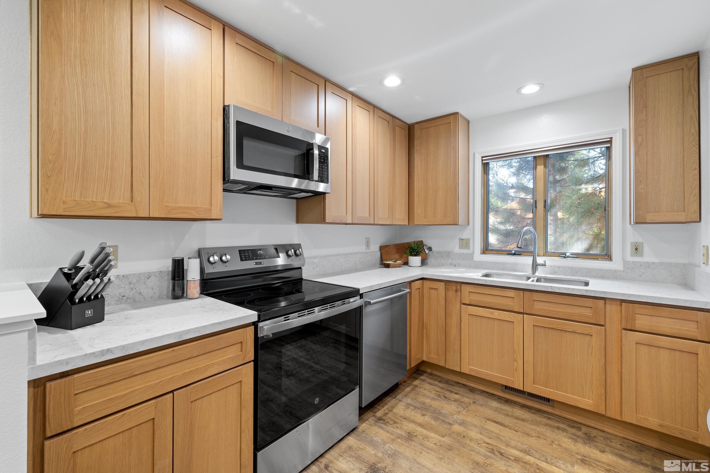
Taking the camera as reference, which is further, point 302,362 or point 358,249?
point 358,249

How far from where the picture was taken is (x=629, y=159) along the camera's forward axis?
2287mm

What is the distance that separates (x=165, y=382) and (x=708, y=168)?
295cm

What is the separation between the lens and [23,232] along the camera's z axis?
1.32 meters

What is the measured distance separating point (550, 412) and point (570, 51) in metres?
2.38

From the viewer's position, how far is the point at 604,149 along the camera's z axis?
2545 mm

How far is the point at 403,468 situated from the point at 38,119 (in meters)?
2.25

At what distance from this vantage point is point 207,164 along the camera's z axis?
1607mm

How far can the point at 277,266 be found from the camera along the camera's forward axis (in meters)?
2.19

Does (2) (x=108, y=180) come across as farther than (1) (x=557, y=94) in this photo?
No

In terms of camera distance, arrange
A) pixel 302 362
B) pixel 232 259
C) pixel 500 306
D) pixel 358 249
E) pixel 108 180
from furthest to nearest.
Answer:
1. pixel 358 249
2. pixel 500 306
3. pixel 232 259
4. pixel 302 362
5. pixel 108 180

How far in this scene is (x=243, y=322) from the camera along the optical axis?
138cm

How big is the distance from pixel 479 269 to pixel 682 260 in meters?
1.37

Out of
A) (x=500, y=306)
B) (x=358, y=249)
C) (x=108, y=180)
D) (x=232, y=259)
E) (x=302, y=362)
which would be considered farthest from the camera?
(x=358, y=249)

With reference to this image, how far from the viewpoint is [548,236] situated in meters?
2.79

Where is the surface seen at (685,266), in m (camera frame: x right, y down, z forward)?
(2.25, 0.21, 2.16)

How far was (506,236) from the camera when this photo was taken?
3.01m

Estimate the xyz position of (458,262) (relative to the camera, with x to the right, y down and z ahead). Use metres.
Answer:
(1.04, 0.26, 3.21)

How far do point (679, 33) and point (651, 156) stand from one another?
27.5 inches

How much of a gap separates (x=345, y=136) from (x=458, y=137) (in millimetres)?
1161

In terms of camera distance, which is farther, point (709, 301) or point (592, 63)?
point (592, 63)

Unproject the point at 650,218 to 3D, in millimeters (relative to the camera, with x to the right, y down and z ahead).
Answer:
(1938, -120, 2078)

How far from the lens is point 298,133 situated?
1.96 meters
